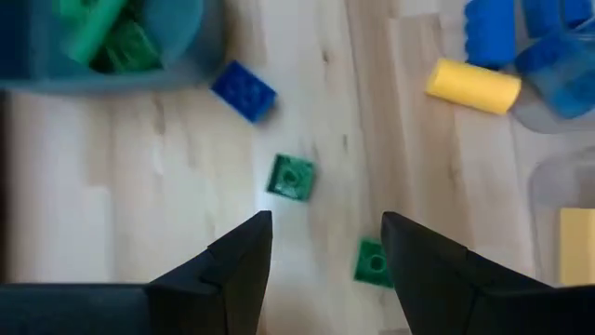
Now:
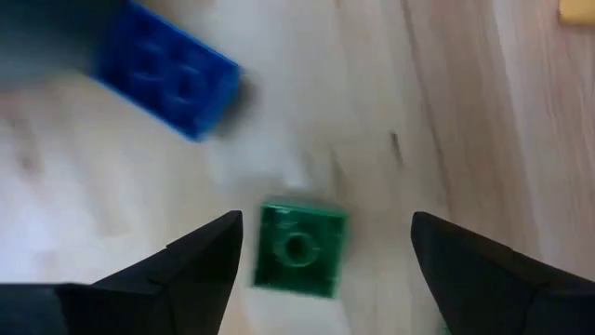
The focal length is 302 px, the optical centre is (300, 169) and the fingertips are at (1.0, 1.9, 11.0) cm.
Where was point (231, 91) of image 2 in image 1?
[271, 103]
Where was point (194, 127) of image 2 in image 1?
[252, 117]
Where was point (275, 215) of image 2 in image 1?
[283, 158]
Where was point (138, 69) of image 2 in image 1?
[230, 88]
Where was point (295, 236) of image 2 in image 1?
[290, 169]
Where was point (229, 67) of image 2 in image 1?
[271, 92]
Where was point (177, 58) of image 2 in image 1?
[248, 85]
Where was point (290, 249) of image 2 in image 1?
[286, 177]
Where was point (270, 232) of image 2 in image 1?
[277, 167]
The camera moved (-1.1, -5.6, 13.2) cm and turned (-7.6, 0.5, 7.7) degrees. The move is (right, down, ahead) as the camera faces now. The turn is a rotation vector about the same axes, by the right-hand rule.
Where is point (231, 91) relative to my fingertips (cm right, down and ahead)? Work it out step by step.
In image 1: (271, 103)
Lens distortion: small
Corrected for the turn = (271, 103) rotated by (7.6, -0.5, -7.7) degrees = (256, 64)
Disparity in y = 64 - 91 = -27 px
Pixels from centre = 64 - 169 = -105 px
Depth = (focal length × move down - pixels from centre × move ahead) / disparity = (302 × (-5.6) - (-105) × 13.2) / (-27) = (-1691.2 - (-1386)) / (-27) = -305.2 / (-27) = 11.3 cm
Right of the camera = (x - centre x) × depth / focal length = (231 - 300) × 11.3 / 302 = -2.6 cm
Down from the camera = (y - centre y) × depth / focal length = (91 - 169) × 11.3 / 302 = -2.9 cm
From the fingertips = (right, down, depth) - fingertips = (-2.6, -2.9, 11.3) - (1.0, 1.9, 11.0) = (-3.6, -4.8, 0.3) cm
Between the fingers? no
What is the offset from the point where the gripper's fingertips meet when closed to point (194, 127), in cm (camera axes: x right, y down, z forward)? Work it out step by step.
In image 1: (252, 117)
Lens distortion: small
Corrected for the turn = (252, 117) rotated by (7.6, -0.5, -7.7) degrees = (238, 82)
Disparity in y = 82 - 127 = -45 px
Pixels from centre = 82 - 169 = -87 px
Depth = (focal length × move down - pixels from centre × move ahead) / disparity = (302 × (-5.6) - (-87) × 13.2) / (-45) = (-1691.2 - (-1148.4)) / (-45) = -542.8 / (-45) = 12.1 cm
Right of the camera = (x - centre x) × depth / focal length = (194 - 300) × 12.1 / 302 = -4.2 cm
Down from the camera = (y - centre y) × depth / focal length = (127 - 169) × 12.1 / 302 = -1.7 cm
From the fingertips = (right, down, depth) - fingertips = (-4.2, -1.7, 12.1) - (1.0, 1.9, 11.0) = (-5.2, -3.6, 1.1) cm
Between the fingers? no
